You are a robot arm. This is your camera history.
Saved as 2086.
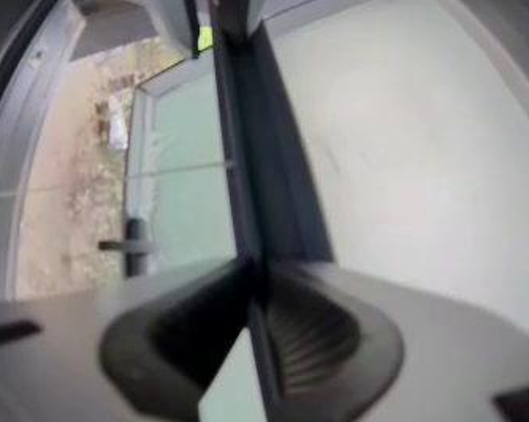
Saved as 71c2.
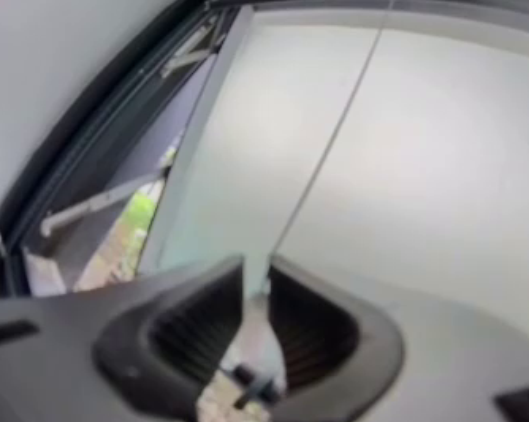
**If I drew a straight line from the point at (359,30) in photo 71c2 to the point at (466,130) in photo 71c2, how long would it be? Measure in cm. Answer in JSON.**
{"result_cm": 27}

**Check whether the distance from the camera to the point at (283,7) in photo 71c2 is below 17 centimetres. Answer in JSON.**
{"result": false}

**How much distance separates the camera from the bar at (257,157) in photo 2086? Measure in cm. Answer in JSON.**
{"result_cm": 12}

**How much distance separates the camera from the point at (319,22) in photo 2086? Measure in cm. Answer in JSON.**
{"result_cm": 39}

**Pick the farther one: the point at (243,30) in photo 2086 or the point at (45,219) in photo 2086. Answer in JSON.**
{"result": "point at (45,219) in photo 2086"}

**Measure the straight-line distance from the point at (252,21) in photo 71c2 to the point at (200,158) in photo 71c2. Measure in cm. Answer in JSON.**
{"result_cm": 39}

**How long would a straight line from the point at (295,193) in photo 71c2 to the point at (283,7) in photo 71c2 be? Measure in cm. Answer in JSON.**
{"result_cm": 44}

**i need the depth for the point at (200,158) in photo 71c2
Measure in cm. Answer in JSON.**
{"result_cm": 55}

